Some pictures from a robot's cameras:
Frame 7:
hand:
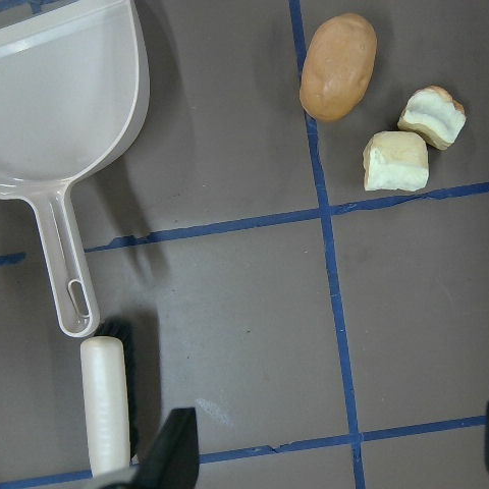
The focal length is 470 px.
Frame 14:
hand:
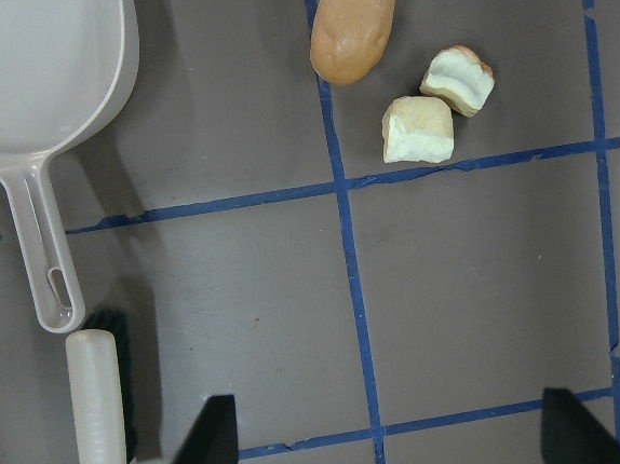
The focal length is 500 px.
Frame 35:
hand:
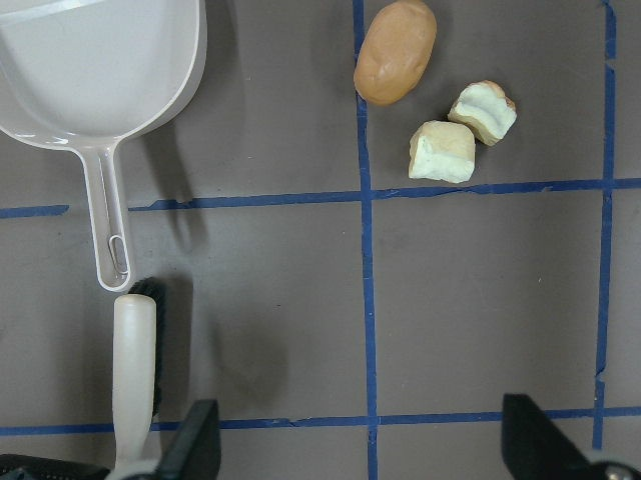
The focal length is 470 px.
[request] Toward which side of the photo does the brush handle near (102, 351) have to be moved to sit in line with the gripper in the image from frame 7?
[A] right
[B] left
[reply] A
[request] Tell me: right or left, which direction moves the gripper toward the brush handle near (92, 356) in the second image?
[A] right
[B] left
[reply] B
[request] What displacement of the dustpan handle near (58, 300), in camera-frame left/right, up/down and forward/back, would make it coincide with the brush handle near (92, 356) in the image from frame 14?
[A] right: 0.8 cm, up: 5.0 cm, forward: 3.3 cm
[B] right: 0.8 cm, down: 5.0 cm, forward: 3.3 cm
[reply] B
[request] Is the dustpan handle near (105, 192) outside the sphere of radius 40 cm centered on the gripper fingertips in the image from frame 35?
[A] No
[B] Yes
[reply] A
